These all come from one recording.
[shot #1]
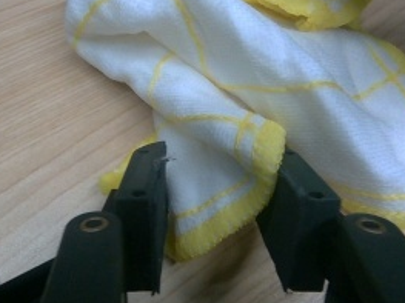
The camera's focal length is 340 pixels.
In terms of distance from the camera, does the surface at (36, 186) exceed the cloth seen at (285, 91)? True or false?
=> True
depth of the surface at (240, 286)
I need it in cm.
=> 10.3
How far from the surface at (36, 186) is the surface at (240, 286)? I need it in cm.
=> 7.9
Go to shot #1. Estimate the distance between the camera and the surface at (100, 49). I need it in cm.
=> 12.7
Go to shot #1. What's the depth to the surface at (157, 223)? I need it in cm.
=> 7.6
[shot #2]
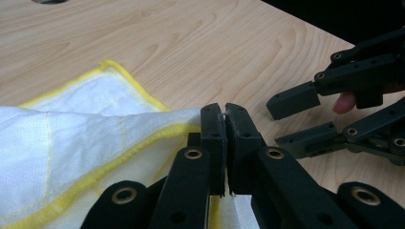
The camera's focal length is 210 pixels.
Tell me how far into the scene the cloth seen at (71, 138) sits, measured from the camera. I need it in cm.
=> 15.0
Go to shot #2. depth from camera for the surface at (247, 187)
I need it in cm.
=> 8.1
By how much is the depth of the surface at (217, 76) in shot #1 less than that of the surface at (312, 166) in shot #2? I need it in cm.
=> 6.6
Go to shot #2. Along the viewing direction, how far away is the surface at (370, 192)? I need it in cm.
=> 5.6
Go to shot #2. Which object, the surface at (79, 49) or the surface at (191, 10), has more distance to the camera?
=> surface at (191, 10)
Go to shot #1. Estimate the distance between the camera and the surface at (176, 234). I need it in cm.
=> 9.7
